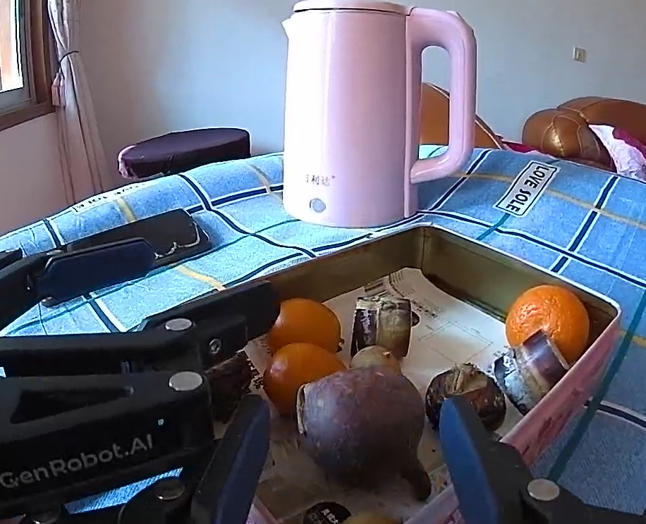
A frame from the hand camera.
Along the viewing direction, how far away is the spot at [544, 118]? Round it.
Answer:
2.2 meters or so.
Kindly provide the distance between the spot at [541, 84] and the brown fruit @ [357, 427]. Round it.
Answer:
Around 2.7 meters.
Determine whether the brown fruit @ [357, 427] is positioned at a distance of less than 0.095 meters from the camera. True or false?
Answer:
False
The spot at [155, 239] — depth? Round it.
Answer:
Estimated at 0.4 meters.
If I'm looking through this camera, how far away is the spot at [181, 131]? Round it.
Answer:
About 2.1 meters from the camera.
